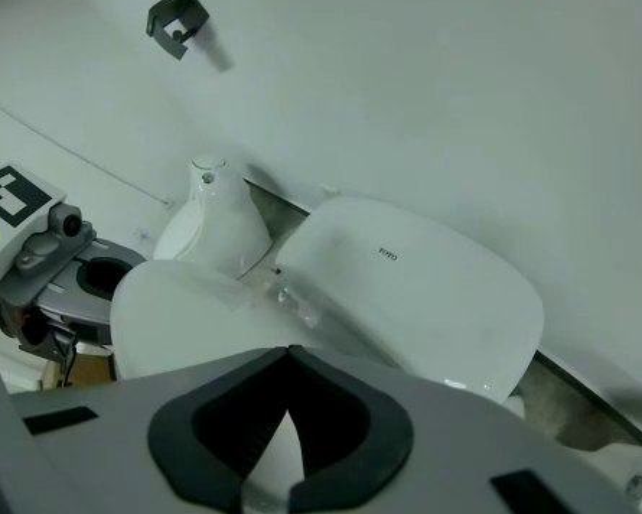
- Which one is closer to the lens, the spot at pixel (x=420, y=259) or the spot at pixel (x=348, y=386), in this image? Answer in a sentence.
- Checking the spot at pixel (x=420, y=259) against the spot at pixel (x=348, y=386), the one with less depth is the spot at pixel (x=348, y=386).
- Which one is closer to the lens, the spot at pixel (x=397, y=280) or the spot at pixel (x=235, y=122), in this image? Answer in a sentence.
- Checking the spot at pixel (x=397, y=280) against the spot at pixel (x=235, y=122), the one with less depth is the spot at pixel (x=397, y=280).
- Which one is closer to the lens, the spot at pixel (x=108, y=234) or the tank @ (x=419, y=288), in this image? Answer in a sentence.
- Checking the spot at pixel (x=108, y=234) against the tank @ (x=419, y=288), the one with less depth is the tank @ (x=419, y=288).
